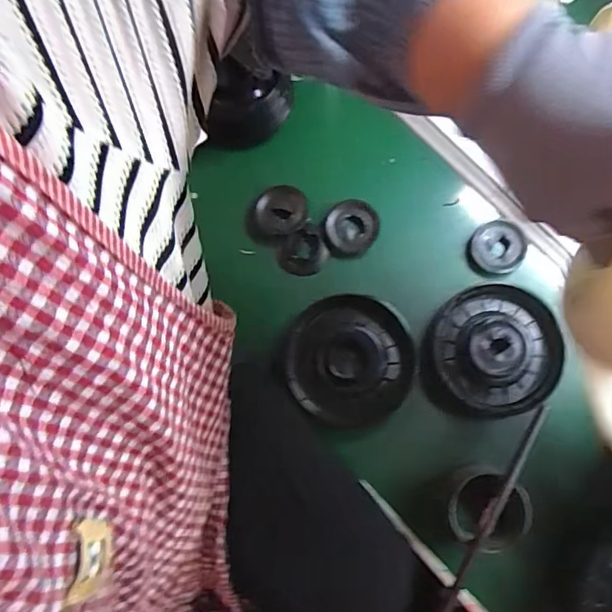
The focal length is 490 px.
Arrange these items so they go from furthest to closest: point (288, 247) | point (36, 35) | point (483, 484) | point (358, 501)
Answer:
point (288, 247), point (358, 501), point (483, 484), point (36, 35)

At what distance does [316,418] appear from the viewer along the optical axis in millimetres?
529

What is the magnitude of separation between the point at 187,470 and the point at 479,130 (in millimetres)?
269

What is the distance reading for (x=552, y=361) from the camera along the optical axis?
0.52 meters

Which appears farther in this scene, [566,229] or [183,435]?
[183,435]

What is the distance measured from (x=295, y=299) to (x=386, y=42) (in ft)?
1.18

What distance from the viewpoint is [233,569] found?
47.5 cm

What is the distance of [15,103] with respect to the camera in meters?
0.19

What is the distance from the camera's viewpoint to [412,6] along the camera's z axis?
216mm

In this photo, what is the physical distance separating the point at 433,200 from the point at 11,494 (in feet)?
1.58

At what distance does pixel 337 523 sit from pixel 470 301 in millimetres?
277

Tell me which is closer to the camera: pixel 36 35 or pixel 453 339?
pixel 36 35

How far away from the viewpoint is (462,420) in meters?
0.51

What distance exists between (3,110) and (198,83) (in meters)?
0.12

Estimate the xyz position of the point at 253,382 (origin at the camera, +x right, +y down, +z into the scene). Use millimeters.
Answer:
(-55, 84, 533)

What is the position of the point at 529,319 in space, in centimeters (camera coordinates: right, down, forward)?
(24.8, 1.6, 52.0)

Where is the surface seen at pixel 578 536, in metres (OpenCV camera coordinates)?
(0.274, 0.232, 0.465)

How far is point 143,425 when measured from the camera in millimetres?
281

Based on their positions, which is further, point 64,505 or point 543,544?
point 543,544

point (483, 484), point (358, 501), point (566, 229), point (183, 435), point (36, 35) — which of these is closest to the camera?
point (36, 35)

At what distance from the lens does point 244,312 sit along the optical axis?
57.1 centimetres

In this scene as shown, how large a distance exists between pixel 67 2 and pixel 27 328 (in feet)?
0.44

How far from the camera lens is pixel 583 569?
0.45 metres
